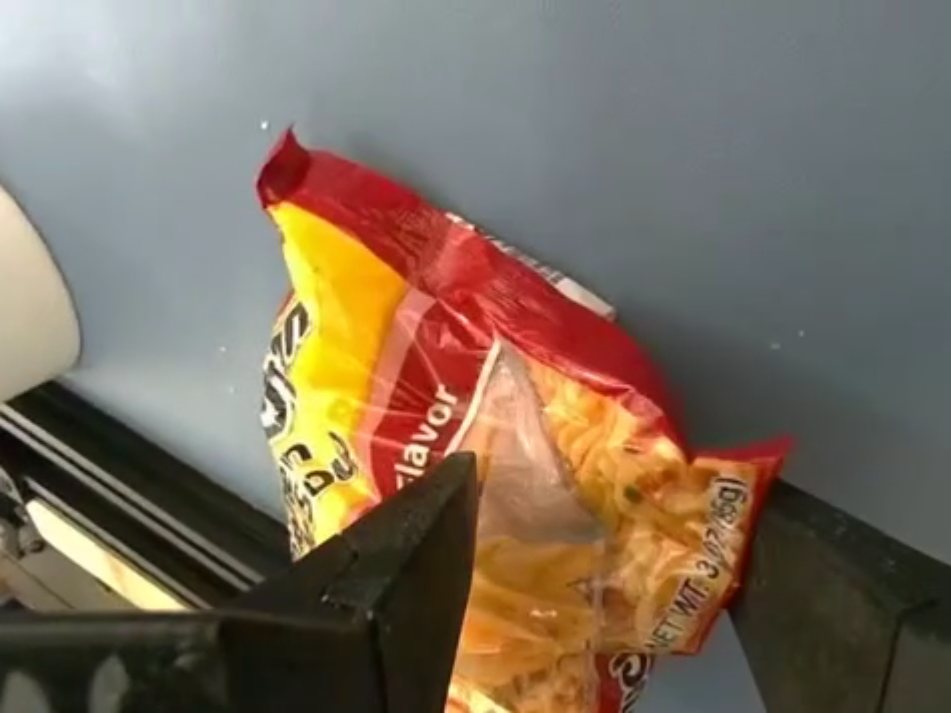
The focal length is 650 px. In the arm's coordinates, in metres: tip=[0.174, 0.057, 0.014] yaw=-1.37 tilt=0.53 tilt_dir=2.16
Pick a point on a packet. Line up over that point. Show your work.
Packet: at (449, 351)
Where the gripper would land: (591, 479)
Offset right in the picture: about -0.030 m
Offset up in the picture: about 0.015 m
Picture right, in the arm's axes = (cos(yaw), sin(yaw)) = (cos(-1.37), sin(-1.37)) = (0.199, -0.980)
Picture up, in the arm's axes = (-sin(yaw), cos(yaw)) = (0.980, 0.199)
Move = offset right * picture right + offset up * picture up = -0.030 * (0.199, -0.980) + 0.015 * (0.980, 0.199) = (0.009, 0.032) m
Goal = tip + move = (0.174, 0.057) + (0.009, 0.032) = (0.183, 0.089) m
Distance to move = sqrt(0.009^2 + 0.032^2) = 0.033 m
Lined up to begin with (within 0.02 m)? 0.033 >= 0.02, so no
